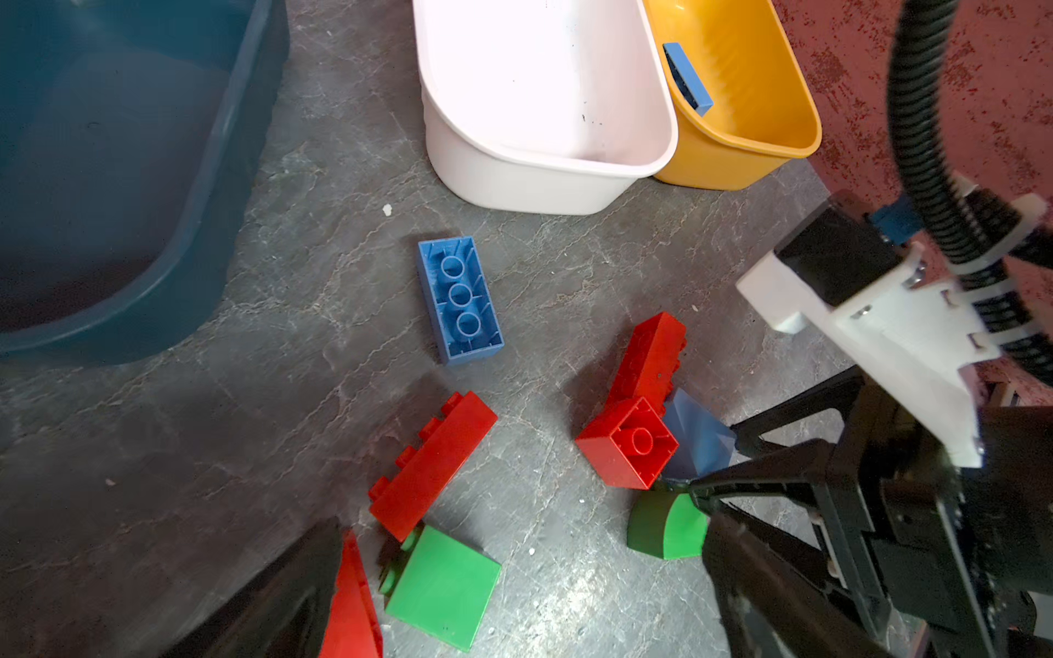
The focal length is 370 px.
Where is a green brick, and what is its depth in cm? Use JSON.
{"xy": [440, 583], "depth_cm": 15.3}
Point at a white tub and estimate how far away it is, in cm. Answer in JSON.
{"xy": [550, 119], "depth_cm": 29.2}
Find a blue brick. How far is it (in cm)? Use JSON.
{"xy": [469, 339], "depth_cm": 20.3}
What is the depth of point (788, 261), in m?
0.14
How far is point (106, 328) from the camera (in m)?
0.12
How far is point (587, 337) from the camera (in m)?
0.25
